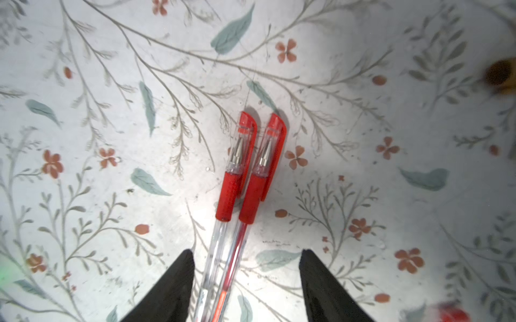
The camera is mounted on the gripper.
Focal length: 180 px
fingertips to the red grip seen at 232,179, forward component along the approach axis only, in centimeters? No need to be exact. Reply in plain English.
In the gripper's forward direction, the gap from the tips to the red grip seen at 232,179 measures 3 cm.

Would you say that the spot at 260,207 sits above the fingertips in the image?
Yes.

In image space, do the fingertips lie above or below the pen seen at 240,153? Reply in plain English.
The fingertips appear below the pen seen at 240,153 in the frame.

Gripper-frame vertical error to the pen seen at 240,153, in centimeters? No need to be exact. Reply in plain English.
The gripper's vertical error to the pen seen at 240,153, expressed in its own frame, is 4 cm up.

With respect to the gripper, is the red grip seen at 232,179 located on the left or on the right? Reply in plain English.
To grasp the red grip seen at 232,179, the jaws have to slide left.

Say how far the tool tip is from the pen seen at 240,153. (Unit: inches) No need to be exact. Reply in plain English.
The pen seen at 240,153 lies roughly 2 in from the fingertips.

